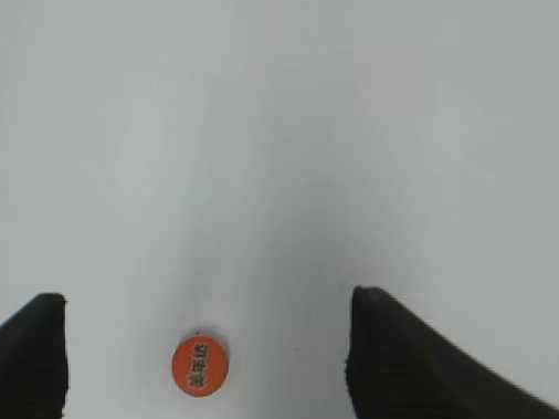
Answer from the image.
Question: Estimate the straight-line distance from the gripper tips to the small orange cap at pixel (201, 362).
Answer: 15 cm

